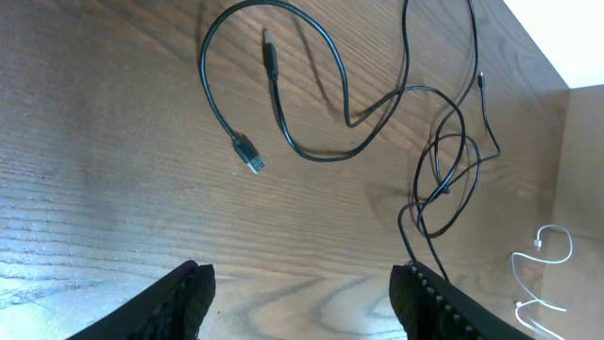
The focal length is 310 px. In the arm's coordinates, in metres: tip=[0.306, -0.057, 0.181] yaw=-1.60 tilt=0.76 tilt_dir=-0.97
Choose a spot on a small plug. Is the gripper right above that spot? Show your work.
Small plug: at (248, 154)
Spot straight below the gripper: (159, 203)
Gap right in the picture ≈ 0.073 m
Gap up in the picture ≈ 0.040 m
Picture right, in the arm's axes = (cos(yaw), sin(yaw)) = (cos(-1.60), sin(-1.60)) = (-0.029, -1.000)
Picture up, in the arm's axes = (-sin(yaw), cos(yaw)) = (1.000, -0.029)
Move = gap right · picture right + gap up · picture up = 0.073 · (-0.029, -1.000) + 0.040 · (1.000, -0.029) = (0.038, -0.074) m
Target = tip + move = (0.306, -0.057) + (0.038, -0.074) = (0.344, -0.131) m
Length of the move = √(0.038² + (-0.074)²) = 0.083 m
Lined up (within 0.02 m)? 0.083 ≥ 0.02, so no
